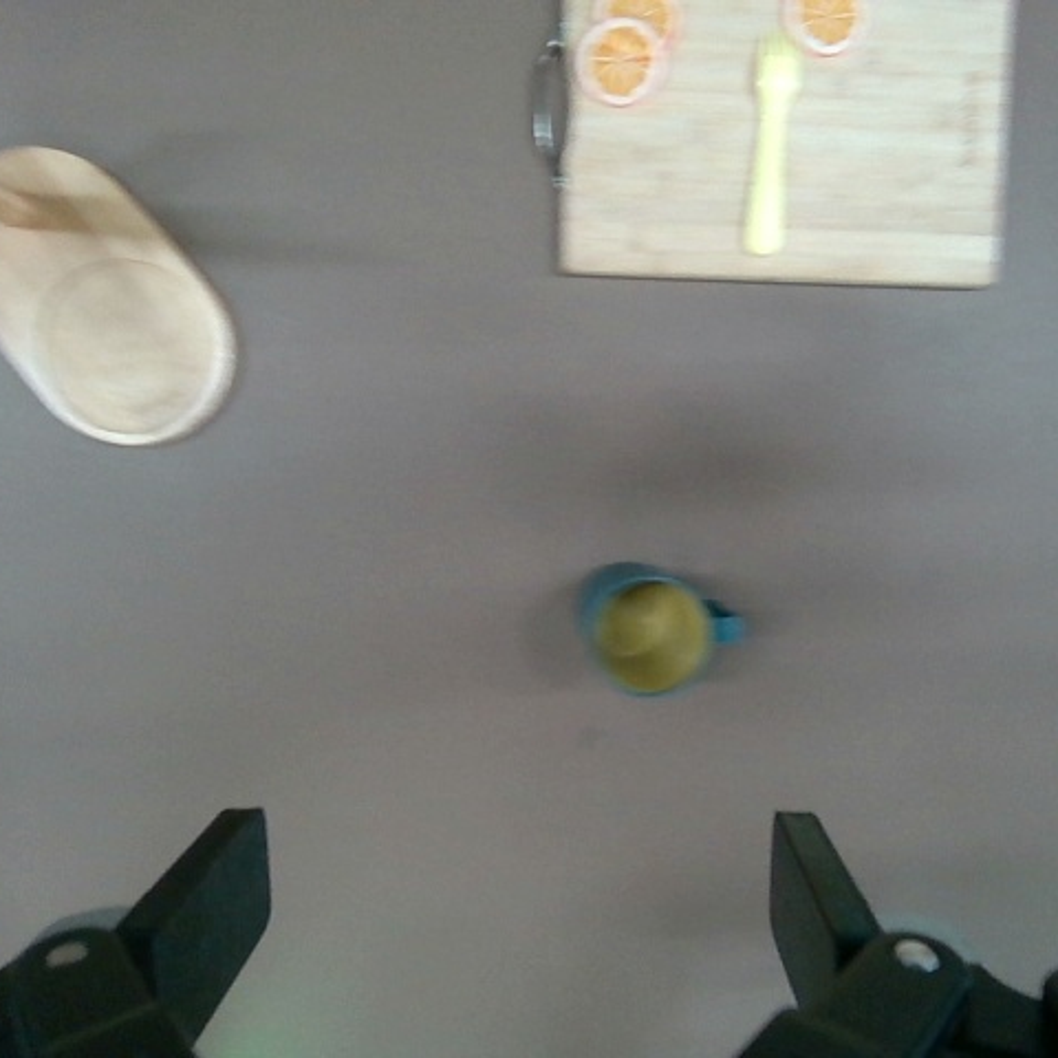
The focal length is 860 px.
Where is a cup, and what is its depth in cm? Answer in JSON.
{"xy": [646, 627], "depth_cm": 63.3}
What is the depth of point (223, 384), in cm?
60.9
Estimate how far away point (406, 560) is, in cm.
63.9
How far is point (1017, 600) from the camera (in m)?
0.692
